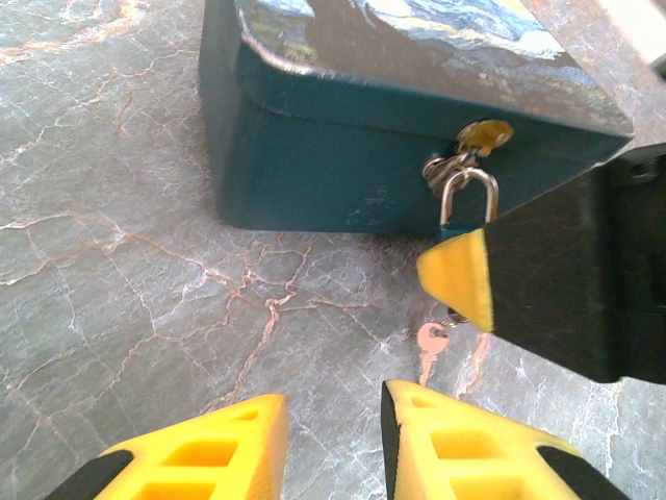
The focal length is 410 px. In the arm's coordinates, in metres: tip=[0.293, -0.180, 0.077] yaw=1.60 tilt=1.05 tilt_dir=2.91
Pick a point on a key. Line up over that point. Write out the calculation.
Key: at (429, 339)
Going straight down, the gripper lands at: (259, 436)
Error right in the image ≈ 0.078 m
Error up in the image ≈ 0.046 m
Image right, in the arm's axes = (cos(yaw), sin(yaw)) = (cos(1.60), sin(1.60)) = (-0.029, 1.000)
Image up, in the arm's axes = (-sin(yaw), cos(yaw)) = (-1.000, -0.029)
Move = error right × image right + error up × image up = 0.078 × (-0.029, 1.000) + 0.046 × (-1.000, -0.029) = (-0.048, 0.077) m
Goal = tip + move = (0.293, -0.180) + (-0.048, 0.077) = (0.245, -0.103) m
Distance to move = √((-0.048)² + 0.077²) = 0.091 m
Lined up before moving (within 0.02 m)? 0.091 ≥ 0.02, so no
